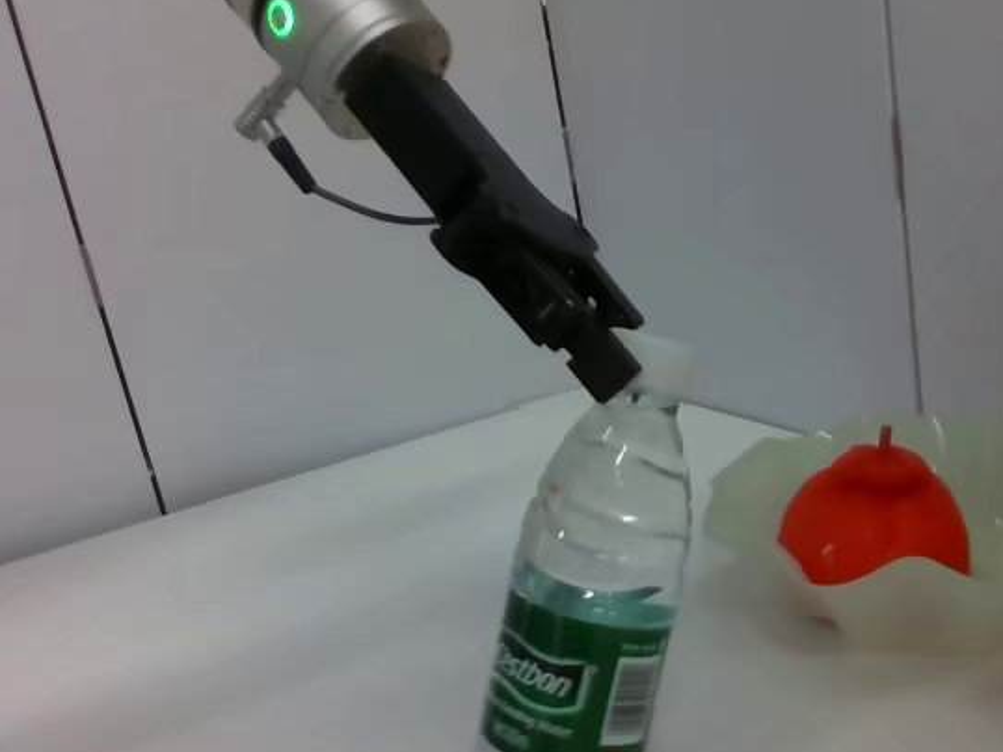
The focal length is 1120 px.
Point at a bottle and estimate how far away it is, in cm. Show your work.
Pixel: (607, 525)
Edge pixels: (512, 581), (674, 615)
Span in pixels = sqrt((674 - 512)^2 + (615 - 581)^2) = 166 px
Physical span ≈ 5.7 cm
Distance from the camera = focal length * physical span / span in pixels = 1120 * 5.7 / 166 = 38.5 cm
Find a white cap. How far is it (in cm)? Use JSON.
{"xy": [668, 362], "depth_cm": 38.6}
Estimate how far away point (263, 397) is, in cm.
92.8
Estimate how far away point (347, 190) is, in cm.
91.7
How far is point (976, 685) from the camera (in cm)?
46.7
